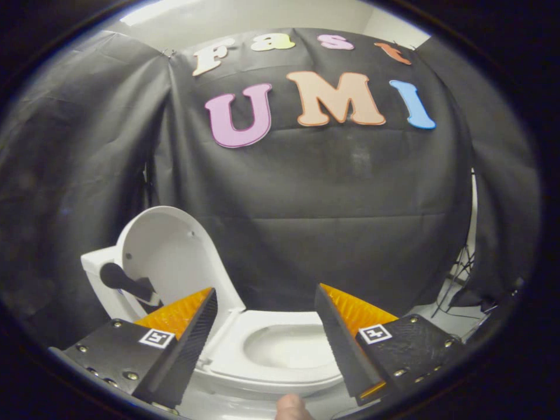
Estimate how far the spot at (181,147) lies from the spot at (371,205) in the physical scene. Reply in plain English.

My estimate is 0.85 m.

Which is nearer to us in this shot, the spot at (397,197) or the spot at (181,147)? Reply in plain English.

Going with the spot at (397,197).

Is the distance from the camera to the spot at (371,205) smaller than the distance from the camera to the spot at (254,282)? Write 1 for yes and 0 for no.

1

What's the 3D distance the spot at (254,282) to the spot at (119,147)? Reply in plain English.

It's about 0.85 m.

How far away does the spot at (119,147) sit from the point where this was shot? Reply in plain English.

Around 0.51 m.

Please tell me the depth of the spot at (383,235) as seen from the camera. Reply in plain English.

It's 0.62 m away.

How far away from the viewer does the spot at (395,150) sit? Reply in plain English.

0.60 m.

